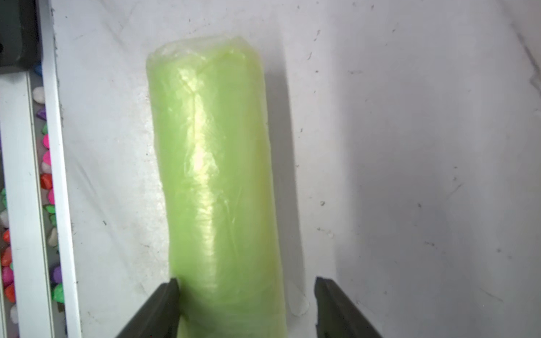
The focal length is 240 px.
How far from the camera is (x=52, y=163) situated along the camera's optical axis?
131mm

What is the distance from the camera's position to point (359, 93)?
13.9cm

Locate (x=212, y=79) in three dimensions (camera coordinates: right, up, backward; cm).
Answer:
(-2.2, 3.1, -8.8)

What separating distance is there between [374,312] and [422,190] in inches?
2.65

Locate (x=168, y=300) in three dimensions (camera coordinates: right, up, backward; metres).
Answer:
(-0.034, -0.040, -0.079)

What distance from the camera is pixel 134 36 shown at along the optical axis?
0.423 ft

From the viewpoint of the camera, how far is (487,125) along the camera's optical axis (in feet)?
0.47

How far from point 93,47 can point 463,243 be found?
0.23 metres

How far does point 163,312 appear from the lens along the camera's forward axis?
0.07 metres

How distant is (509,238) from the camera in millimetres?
148

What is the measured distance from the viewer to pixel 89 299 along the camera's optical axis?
0.14m

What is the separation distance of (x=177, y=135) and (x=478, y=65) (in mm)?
161

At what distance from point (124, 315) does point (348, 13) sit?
20.3cm

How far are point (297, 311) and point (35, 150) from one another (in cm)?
17.5

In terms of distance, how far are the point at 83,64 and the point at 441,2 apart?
203 millimetres

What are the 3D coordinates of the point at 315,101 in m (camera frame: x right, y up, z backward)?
(0.024, 0.035, -0.137)

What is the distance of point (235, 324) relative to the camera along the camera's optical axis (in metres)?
0.09

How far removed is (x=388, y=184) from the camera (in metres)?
0.14
